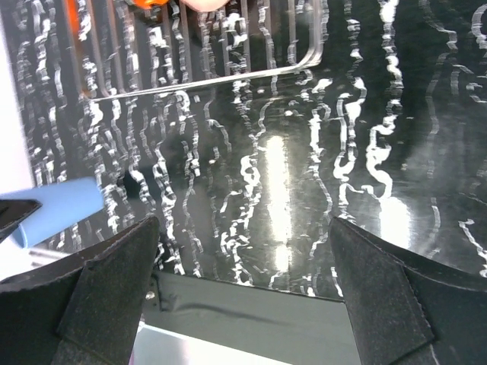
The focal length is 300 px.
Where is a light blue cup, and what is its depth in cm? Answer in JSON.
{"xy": [68, 201], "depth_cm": 44.5}
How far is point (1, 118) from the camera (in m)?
0.659
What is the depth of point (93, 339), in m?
0.087
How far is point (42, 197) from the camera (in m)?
0.424
